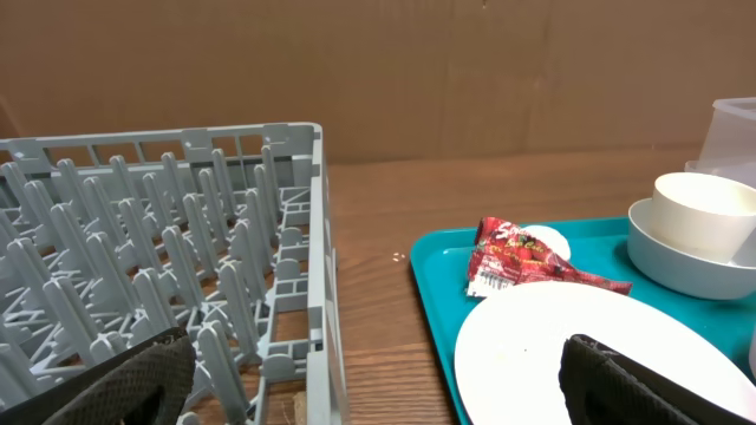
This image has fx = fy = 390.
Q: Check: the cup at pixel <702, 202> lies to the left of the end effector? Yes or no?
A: No
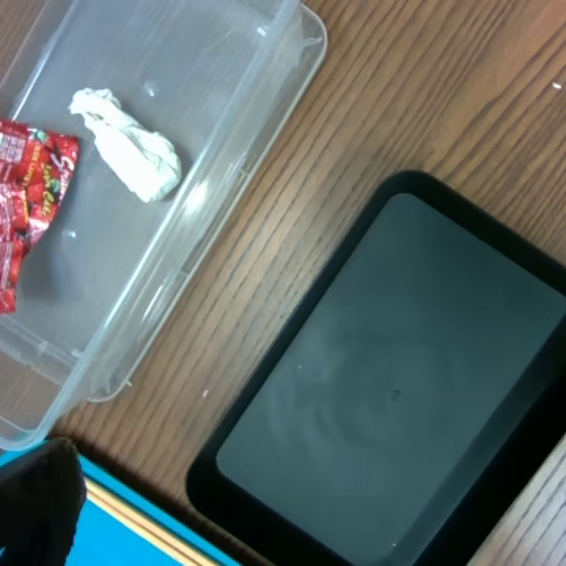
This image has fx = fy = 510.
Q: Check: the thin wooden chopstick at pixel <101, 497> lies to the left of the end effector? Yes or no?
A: Yes
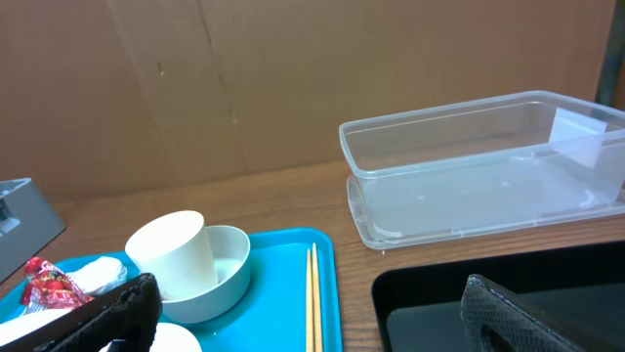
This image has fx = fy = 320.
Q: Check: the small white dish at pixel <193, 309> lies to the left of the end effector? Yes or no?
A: Yes
